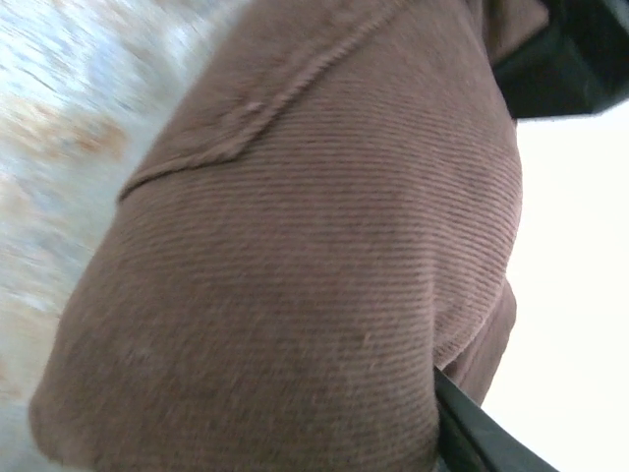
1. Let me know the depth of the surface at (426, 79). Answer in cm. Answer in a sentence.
It's roughly 7.5 cm from the lens.
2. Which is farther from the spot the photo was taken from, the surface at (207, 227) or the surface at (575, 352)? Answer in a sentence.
It would be the surface at (575, 352).
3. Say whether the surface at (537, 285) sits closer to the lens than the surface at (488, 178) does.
no
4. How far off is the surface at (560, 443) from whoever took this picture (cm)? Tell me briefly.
28.6 cm from the camera.
